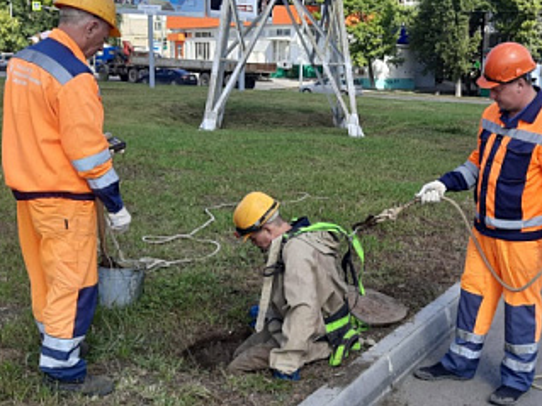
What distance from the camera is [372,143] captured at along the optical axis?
1359 cm

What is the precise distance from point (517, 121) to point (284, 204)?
167 inches

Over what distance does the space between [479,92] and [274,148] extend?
42591mm

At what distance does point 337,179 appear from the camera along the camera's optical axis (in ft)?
30.8

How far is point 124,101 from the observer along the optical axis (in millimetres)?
20463

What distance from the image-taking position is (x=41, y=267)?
3.73 meters

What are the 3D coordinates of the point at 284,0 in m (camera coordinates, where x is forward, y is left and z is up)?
(15.21, -0.29, 4.23)

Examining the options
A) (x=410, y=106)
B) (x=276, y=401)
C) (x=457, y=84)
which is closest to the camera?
(x=276, y=401)

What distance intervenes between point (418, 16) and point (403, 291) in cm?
4831

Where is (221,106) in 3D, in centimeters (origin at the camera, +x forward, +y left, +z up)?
(1571, 104, 207)

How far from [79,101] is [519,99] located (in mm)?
2180

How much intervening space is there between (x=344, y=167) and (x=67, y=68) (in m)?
7.41

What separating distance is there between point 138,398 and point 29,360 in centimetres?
75

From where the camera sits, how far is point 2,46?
74.5m

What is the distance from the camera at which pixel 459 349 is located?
4.04m

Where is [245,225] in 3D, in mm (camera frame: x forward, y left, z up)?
(3888, 131, -117)

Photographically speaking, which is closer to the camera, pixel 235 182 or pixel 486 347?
pixel 486 347

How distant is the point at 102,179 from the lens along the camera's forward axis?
3.49 metres

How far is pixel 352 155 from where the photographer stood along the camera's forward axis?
11850mm

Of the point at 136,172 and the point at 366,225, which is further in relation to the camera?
the point at 136,172

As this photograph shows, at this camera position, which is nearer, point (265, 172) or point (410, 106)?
point (265, 172)

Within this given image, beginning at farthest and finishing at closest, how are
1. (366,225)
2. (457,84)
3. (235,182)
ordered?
(457,84) → (235,182) → (366,225)

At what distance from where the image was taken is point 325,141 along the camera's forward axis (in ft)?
44.3
